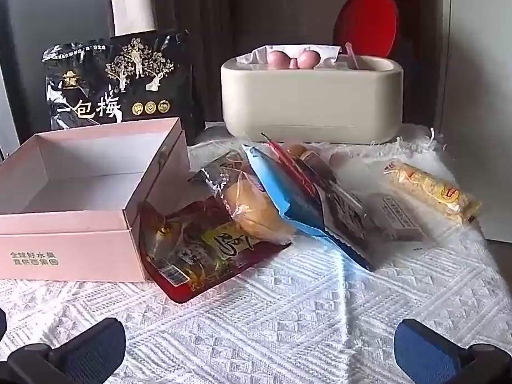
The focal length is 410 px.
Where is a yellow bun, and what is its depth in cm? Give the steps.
Location: (248, 205)
Endpoints: (230, 185), (283, 243)
Span in pixels = sqrt((283 - 230)^2 + (243 - 185)^2) = 79 px
Physical span ≈ 6.5 cm
Distance = focal length * physical span / span in pixels = 410 * 6.5 / 79 = 33.7 cm
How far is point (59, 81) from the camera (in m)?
0.539
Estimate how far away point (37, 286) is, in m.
0.322
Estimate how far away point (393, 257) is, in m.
0.329
